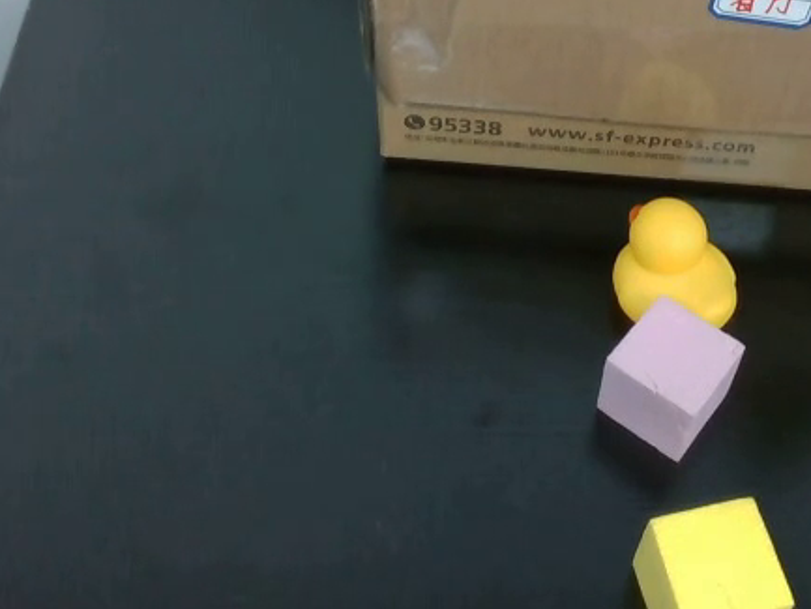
(1) In terms of width, is the lilac cube at (669, 375) larger than 2.2 centimetres?
A) No
B) Yes
Solution: B
(2) In camera-relative terms, what left/right, up/down and forward/back movement carries the yellow cube at (707, 564) to the position of the yellow duck at (669, 259)?
A) 0 centimetres left, 9 centimetres down, 8 centimetres forward
B) 0 centimetres left, 9 centimetres up, 8 centimetres forward
Solution: B
